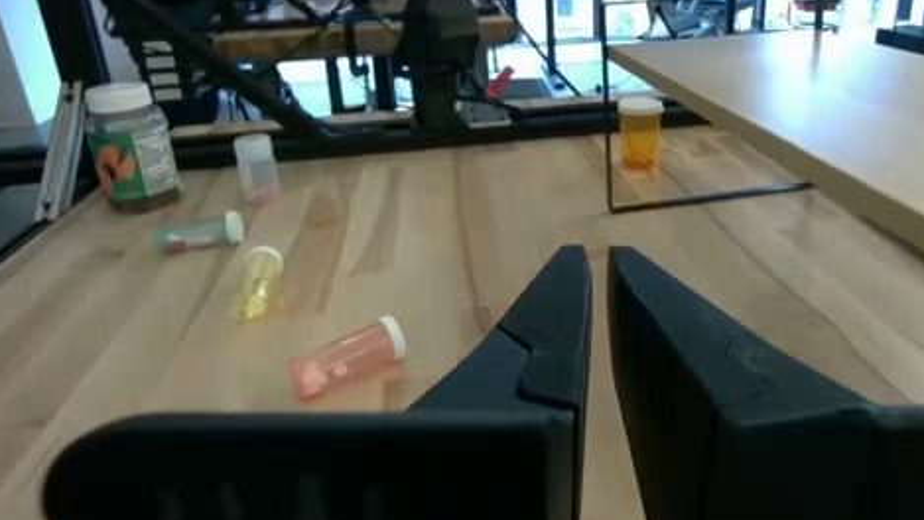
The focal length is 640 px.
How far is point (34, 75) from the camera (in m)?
3.116
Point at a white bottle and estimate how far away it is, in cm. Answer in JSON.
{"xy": [257, 156], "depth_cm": 59.3}
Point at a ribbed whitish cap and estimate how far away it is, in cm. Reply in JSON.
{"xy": [637, 105], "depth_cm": 65.0}
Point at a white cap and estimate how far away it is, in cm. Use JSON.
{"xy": [115, 97], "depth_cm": 56.3}
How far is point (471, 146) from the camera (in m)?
0.741
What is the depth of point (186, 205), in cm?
60.7
